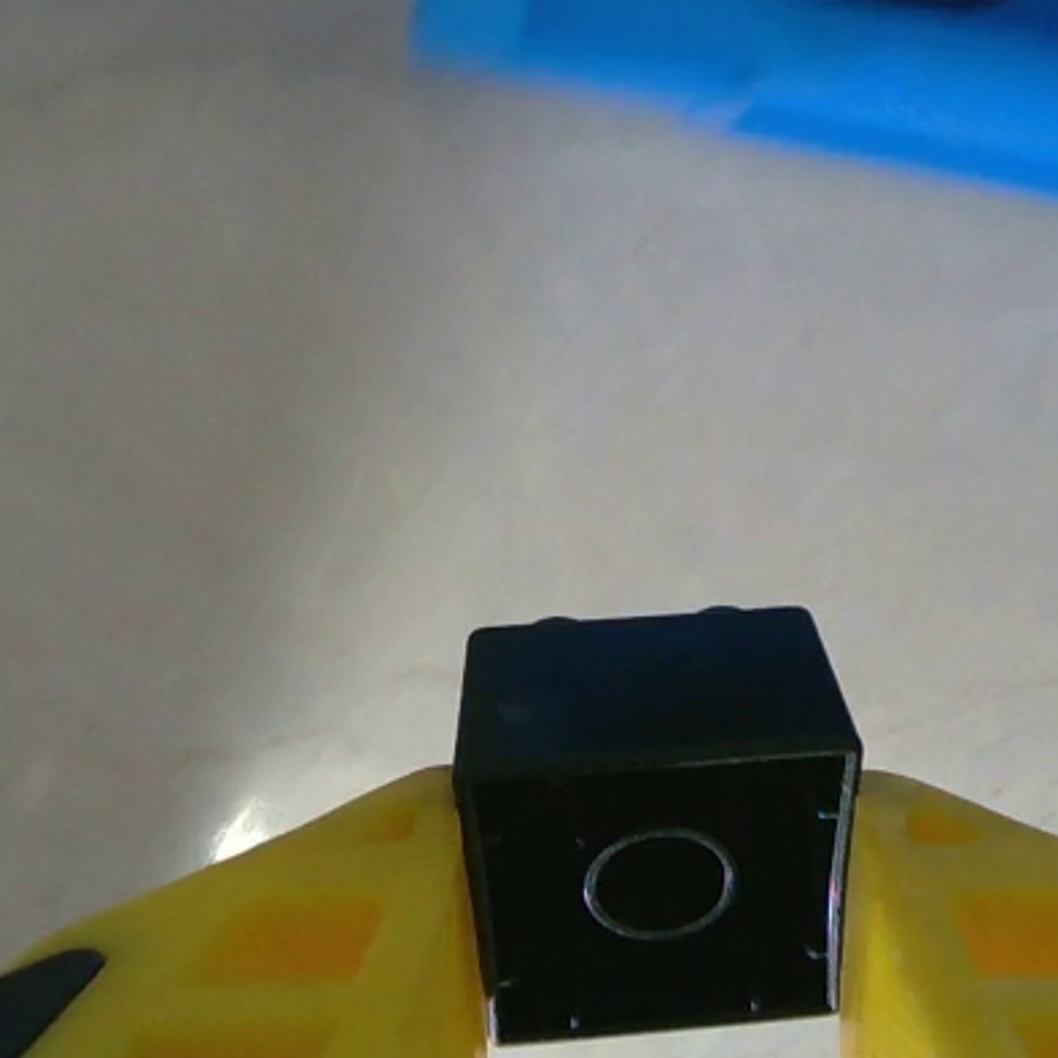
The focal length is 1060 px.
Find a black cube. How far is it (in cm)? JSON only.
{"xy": [652, 768], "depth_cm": 7.9}
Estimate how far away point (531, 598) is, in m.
0.195
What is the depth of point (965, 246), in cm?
19.9
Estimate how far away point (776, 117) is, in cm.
15.1
